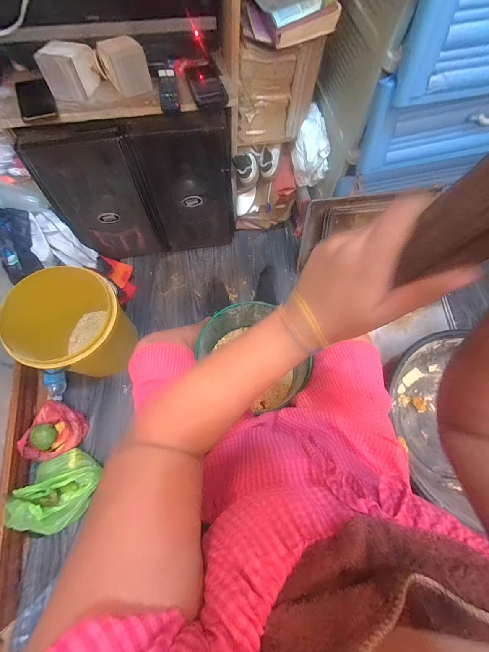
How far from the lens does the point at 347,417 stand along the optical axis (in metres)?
0.496

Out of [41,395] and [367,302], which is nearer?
[367,302]

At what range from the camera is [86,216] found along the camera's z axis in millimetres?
872

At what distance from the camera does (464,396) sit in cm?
25.7

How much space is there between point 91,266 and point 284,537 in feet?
3.313

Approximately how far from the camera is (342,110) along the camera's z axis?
2.502 feet

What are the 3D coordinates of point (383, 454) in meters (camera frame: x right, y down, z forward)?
(0.242, 0.223, 0.461)

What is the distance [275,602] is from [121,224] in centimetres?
103.3

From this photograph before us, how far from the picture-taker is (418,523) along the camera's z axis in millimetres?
215

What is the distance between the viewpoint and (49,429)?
776 millimetres

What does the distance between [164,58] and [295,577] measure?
1.054m

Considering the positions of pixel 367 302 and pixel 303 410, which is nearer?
pixel 367 302

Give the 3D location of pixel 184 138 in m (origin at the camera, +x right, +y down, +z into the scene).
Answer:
(-0.169, -0.533, 0.755)

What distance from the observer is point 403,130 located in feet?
2.021

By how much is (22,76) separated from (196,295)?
29.62 inches

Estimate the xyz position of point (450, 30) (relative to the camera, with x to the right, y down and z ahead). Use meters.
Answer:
(0.364, -0.522, 0.467)

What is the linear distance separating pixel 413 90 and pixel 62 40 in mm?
774

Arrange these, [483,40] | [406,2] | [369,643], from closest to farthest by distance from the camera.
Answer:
[369,643] → [483,40] → [406,2]

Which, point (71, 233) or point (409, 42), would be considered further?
point (71, 233)

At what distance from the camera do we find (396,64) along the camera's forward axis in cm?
54.4

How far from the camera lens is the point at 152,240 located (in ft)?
3.344

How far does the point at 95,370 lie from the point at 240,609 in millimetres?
888

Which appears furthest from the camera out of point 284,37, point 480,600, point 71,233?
point 71,233
